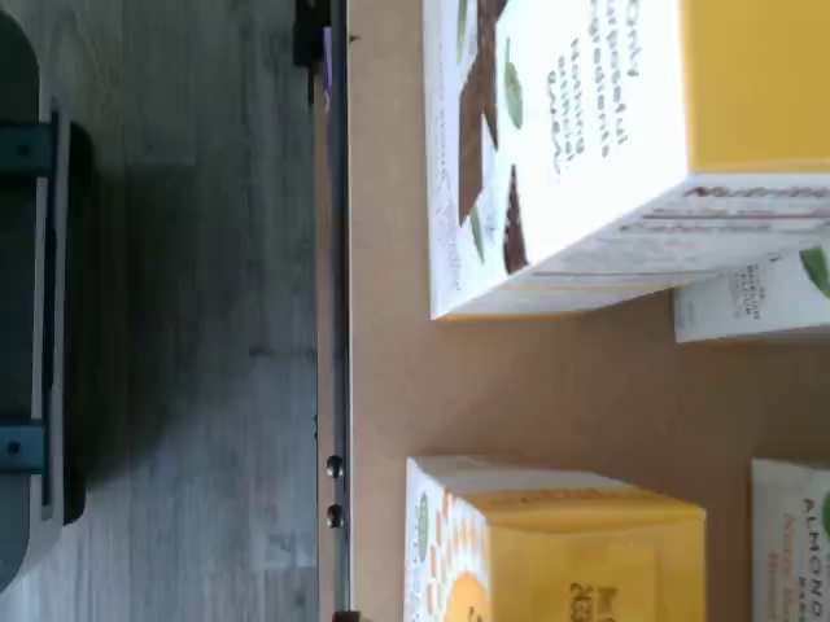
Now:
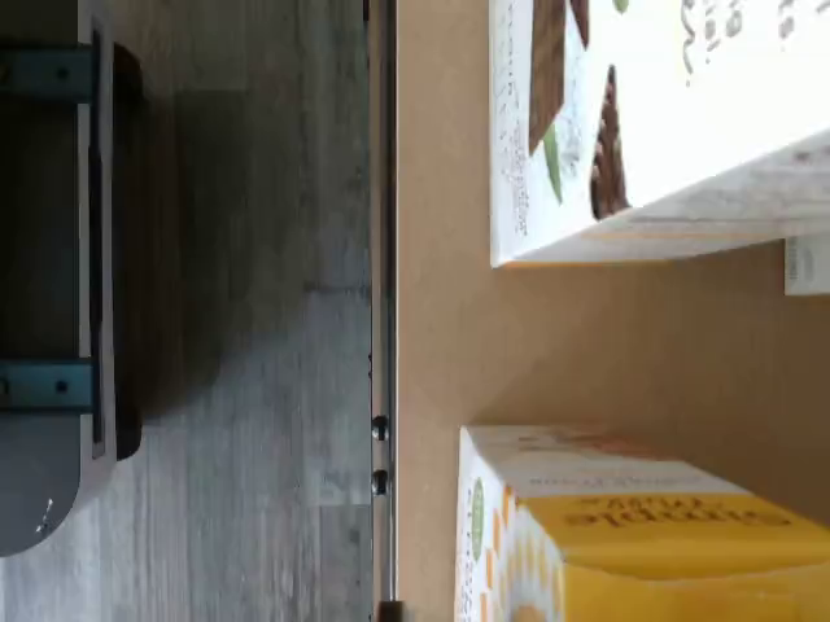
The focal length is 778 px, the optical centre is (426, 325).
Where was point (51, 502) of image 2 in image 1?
[2, 562]
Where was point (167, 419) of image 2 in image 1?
[111, 485]
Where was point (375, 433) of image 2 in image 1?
[330, 471]
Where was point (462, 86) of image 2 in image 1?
[404, 169]
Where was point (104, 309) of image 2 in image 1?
[55, 373]
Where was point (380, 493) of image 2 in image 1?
[334, 526]
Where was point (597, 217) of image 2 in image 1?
[508, 273]
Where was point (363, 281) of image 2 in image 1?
[308, 345]
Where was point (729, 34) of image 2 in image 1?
[578, 151]
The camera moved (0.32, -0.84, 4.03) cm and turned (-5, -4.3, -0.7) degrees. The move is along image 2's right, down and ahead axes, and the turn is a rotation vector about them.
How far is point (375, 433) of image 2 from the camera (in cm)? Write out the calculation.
In image 1: (330, 471)
Lens distortion: small
With the camera's turn undone = (330, 471) rotated by (5, 4.3, 0.7) degrees = (388, 400)
Shift in y = 400 - 433 = -33 px
Pixels from centre = 400 - 325 = 75 px
Depth = (focal length * move down - pixels from centre * move ahead) / shift = (778 * (-0.84) - 75 * 4.03) / (-33) = (-653.52 - 302.25) / (-33) = -955.77 / (-33) = 29.0 cm
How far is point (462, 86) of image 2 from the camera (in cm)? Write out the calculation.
In image 1: (404, 169)
Lens distortion: small
With the camera's turn undone = (404, 169) rotated by (5, 4.3, 0.7) degrees = (465, 97)
Shift in y = 97 - 86 = 11 px
Pixels from centre = 97 - 325 = -228 px
Depth = (focal length * move down - pixels from centre * move ahead) / shift = (778 * (-0.84) - (-228) * 4.03) / 11 = (-653.52 - (-918.84)) / 11 = 265.32 / 11 = 24.1 cm
